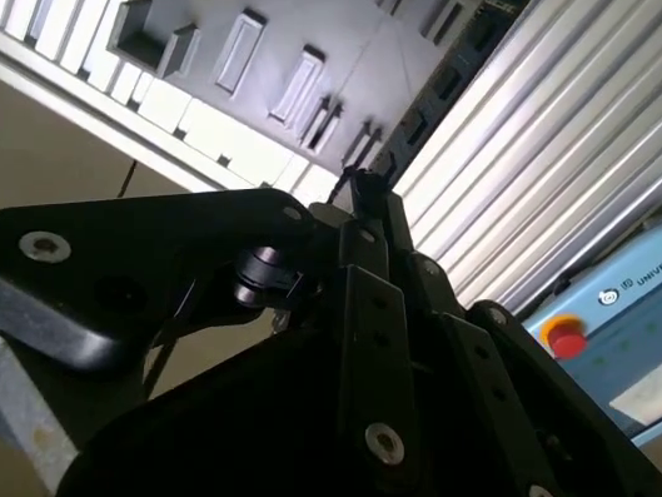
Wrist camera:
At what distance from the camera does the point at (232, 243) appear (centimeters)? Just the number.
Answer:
9.6
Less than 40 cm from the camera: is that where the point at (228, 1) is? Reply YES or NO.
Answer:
YES.
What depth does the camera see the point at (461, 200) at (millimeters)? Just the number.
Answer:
407
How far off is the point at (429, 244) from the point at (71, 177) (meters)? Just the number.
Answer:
0.308
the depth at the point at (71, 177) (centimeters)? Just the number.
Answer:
41.8
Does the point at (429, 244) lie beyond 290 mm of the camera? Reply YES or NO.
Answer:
YES.
